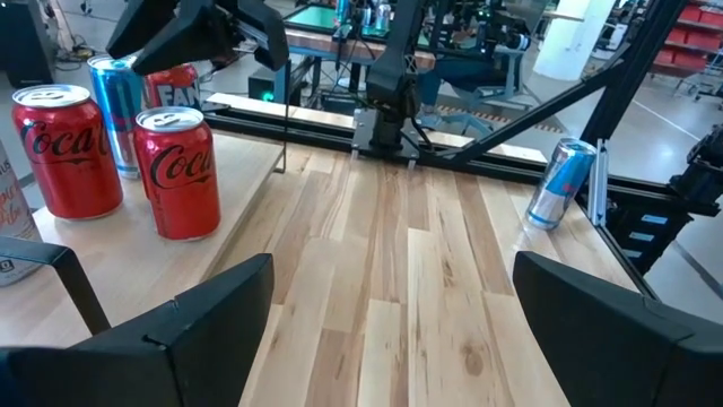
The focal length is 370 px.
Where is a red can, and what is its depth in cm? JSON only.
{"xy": [57, 112], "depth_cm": 31.0}
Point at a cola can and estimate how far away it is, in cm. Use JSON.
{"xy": [172, 89], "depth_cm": 45.0}
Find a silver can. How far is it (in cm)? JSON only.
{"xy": [18, 226], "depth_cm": 28.8}
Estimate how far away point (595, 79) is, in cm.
58.7
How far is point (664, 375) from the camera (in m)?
0.060
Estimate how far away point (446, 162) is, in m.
0.693
